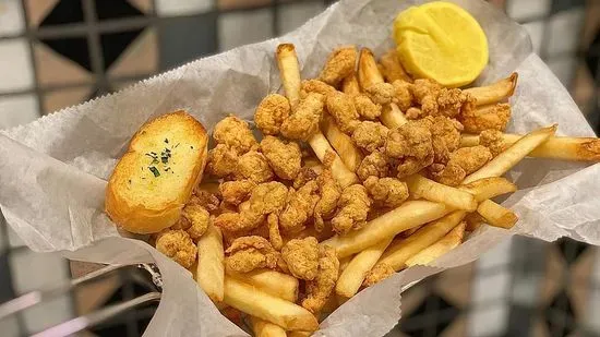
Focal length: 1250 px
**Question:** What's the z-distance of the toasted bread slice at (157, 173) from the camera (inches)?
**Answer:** About 29 in

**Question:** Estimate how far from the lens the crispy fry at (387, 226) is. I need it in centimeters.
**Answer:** About 73 cm

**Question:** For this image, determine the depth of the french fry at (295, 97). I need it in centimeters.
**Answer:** About 81 cm

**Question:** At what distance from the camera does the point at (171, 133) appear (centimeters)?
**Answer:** About 75 cm

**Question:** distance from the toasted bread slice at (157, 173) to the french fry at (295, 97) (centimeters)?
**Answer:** About 12 cm

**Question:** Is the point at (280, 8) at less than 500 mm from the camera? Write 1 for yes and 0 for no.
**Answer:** 0

